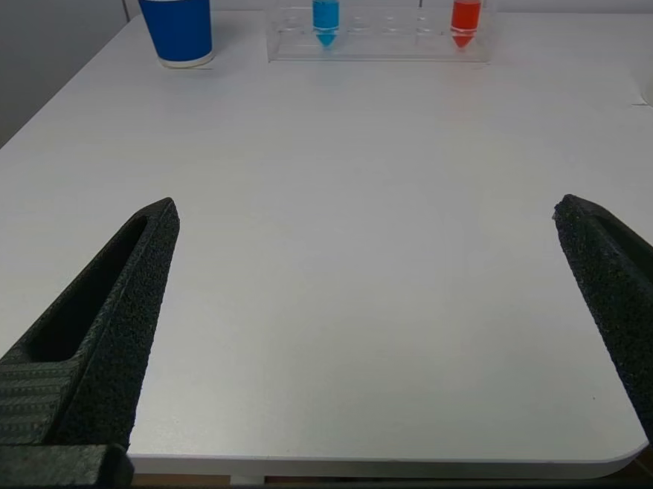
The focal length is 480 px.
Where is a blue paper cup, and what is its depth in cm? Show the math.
Pixel: (182, 44)
Opposite edges: (143, 15), (209, 12)
Span in pixels = √((209 − 143)² + (15 − 12)²) = 66 px
Physical span ≈ 6.3 cm
Distance = focal length × physical span / span in pixels = 480 × 6.3 / 66 = 45.8 cm
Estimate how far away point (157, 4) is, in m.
0.456
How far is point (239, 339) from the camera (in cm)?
25.2
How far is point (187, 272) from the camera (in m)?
0.288
